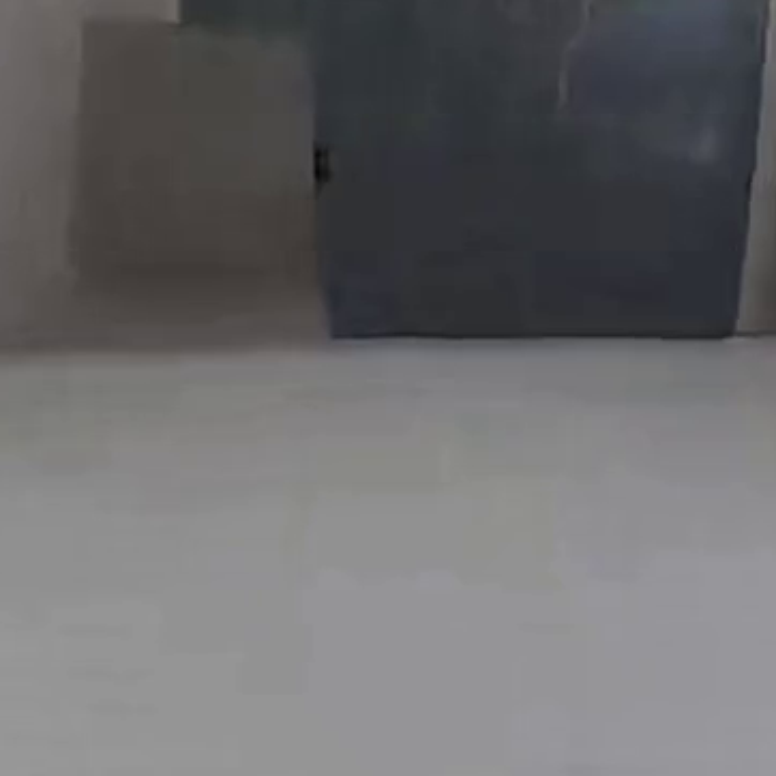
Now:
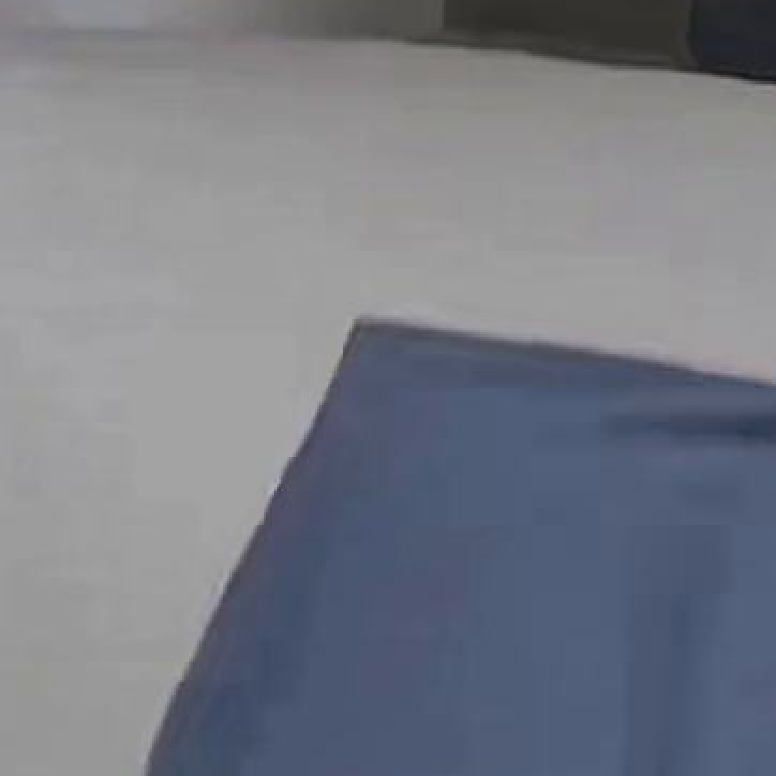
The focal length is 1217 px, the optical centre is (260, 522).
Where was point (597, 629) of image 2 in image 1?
out of view
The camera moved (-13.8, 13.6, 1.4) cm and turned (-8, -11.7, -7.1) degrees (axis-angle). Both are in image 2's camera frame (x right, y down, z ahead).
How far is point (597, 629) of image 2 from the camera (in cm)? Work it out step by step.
Match in image 1: out of view, so can't triangulate
Estimated depth ≈ 31.1 cm
